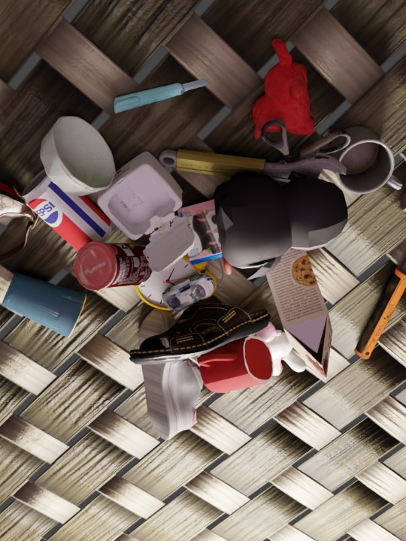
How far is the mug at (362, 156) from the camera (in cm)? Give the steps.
Edge pixels: (332, 155), (393, 156)
Real size parallel to the image plane ≈ 9.1 cm
Size in the image = √((393 - 332)² + (156 - 155)²) = 61 px
Focal length ≈ 690 px
Distance = focal length × real size / size in the image = 690 × 9.1 / 61 = 102.9 cm
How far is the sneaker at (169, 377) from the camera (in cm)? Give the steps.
Edge pixels: (155, 309), (171, 438)
Real size parallel to the image plane ≈ 22.8 cm
Size in the image = √((171 - 155)² + (438 - 309)²) = 130 px
Distance = focal length × real size / size in the image = 690 × 22.8 / 130 = 121.0 cm
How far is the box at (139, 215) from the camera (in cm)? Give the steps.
Edge pixels: (119, 169), (188, 252)
Real size parallel to the image plane ≈ 16.0 cm
Size in the image = √((188 - 119)² + (252 - 169)²) = 108 px
Distance = focal length × real size / size in the image = 690 × 16.0 / 108 = 102.2 cm
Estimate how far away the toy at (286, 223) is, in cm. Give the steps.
Edge pixels: (215, 218), (348, 218)
Real size parallel to the image plane ≈ 18.6 cm
Size in the image = 348 - 215 = 133 px
Distance = focal length × real size / size in the image = 690 × 18.6 / 133 = 96.5 cm
